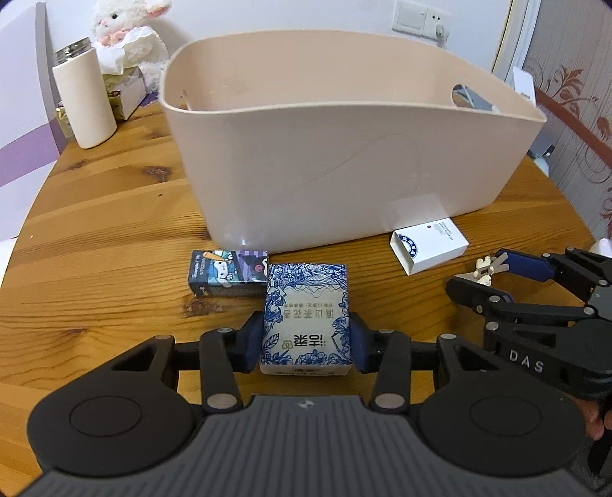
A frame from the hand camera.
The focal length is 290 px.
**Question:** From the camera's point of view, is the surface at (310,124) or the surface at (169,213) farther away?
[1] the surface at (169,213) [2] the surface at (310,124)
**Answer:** [1]

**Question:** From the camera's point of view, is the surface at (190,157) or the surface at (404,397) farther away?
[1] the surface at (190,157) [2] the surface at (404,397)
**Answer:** [1]

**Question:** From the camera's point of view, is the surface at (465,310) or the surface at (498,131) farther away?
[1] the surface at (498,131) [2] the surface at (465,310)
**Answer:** [2]

